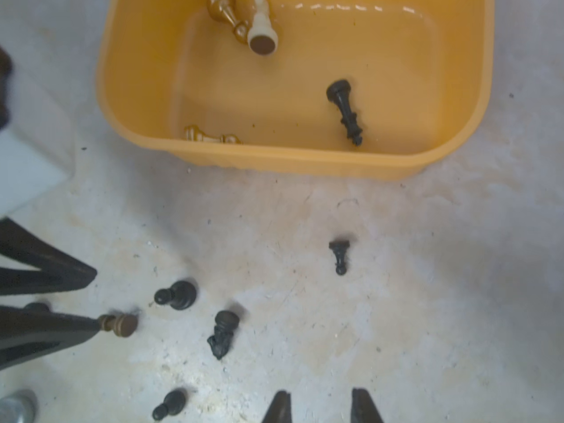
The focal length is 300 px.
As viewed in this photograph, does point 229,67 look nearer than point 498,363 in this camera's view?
No

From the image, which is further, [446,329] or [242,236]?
[242,236]

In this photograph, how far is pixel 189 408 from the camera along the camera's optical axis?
229mm

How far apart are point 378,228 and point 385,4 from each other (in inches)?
6.78

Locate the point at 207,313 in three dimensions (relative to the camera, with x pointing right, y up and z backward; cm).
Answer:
(-5.5, -7.3, -23.8)

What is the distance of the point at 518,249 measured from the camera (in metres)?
0.192

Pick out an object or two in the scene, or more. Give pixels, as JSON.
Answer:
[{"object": "storage box", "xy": [298, 162]}]

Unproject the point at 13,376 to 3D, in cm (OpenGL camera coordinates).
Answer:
(-21.0, -12.3, -26.6)

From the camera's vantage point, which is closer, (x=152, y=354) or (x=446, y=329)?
(x=446, y=329)

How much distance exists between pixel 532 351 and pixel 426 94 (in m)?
0.188

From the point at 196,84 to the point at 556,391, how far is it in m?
0.342

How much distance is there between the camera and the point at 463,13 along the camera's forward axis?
0.645 ft

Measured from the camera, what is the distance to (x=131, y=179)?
273 mm

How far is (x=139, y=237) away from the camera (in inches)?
10.32

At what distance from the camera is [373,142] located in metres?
0.227

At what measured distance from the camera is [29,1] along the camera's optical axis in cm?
33.3

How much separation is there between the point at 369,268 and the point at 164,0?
24.1 cm

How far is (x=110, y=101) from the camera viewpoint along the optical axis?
0.212 metres
